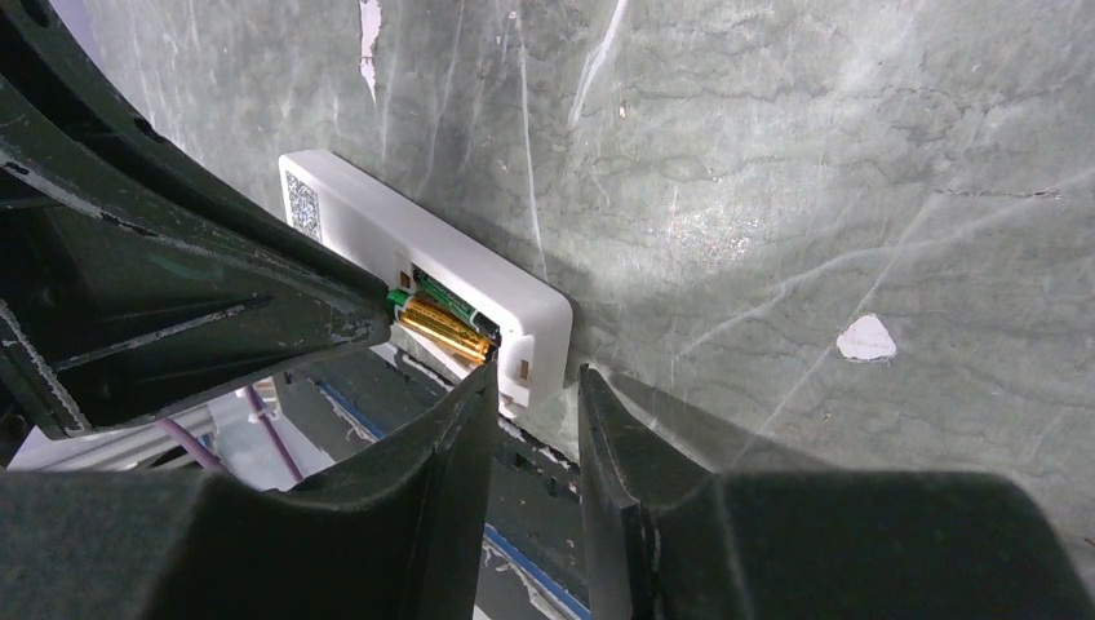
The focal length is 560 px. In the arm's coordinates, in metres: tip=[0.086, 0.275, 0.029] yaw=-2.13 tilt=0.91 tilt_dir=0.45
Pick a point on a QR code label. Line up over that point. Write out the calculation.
QR code label: at (302, 194)
Spot straight below the gripper: (536, 377)
Offset right in the picture ≈ -0.125 m
Offset up in the picture ≈ 0.029 m
Picture right, in the arm's axes = (cos(yaw), sin(yaw)) = (cos(-2.13), sin(-2.13)) = (-0.531, -0.848)
Picture up, in the arm's axes = (-sin(yaw), cos(yaw)) = (0.848, -0.531)
Move = offset right × picture right + offset up × picture up = -0.125 × (-0.531, -0.848) + 0.029 × (0.848, -0.531) = (0.091, 0.091) m
Goal = tip + move = (0.086, 0.275) + (0.091, 0.091) = (0.177, 0.366) m
Length of the move = √(0.091² + 0.091²) = 0.129 m
Lined up before the move (within 0.02 m)? 0.129 ≥ 0.02, so no
